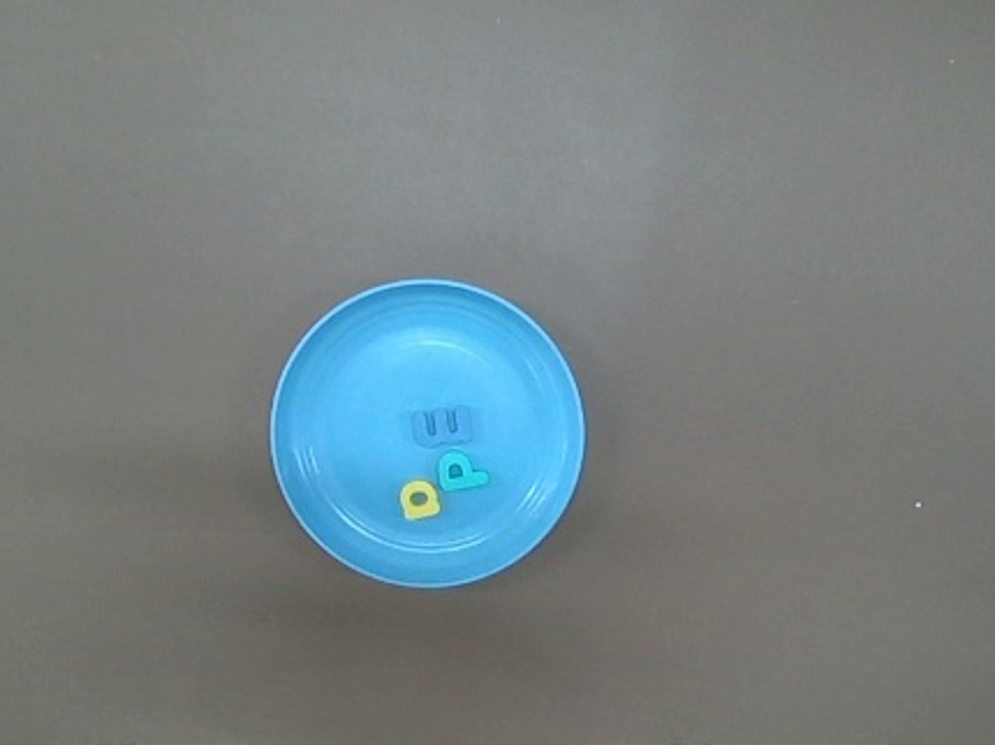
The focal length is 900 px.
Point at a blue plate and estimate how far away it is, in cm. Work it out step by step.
Position in the image: (429, 426)
Opposite edges: (271, 433), (584, 433)
Size in the image = 584 - 271 = 313 px
Physical size: about 19.8 cm
Depth = focal length * physical size / size in the image = 900 * 19.8 / 313 = 56.9 cm
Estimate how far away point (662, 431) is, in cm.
59.5
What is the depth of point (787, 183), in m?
0.572
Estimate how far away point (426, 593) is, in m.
0.610
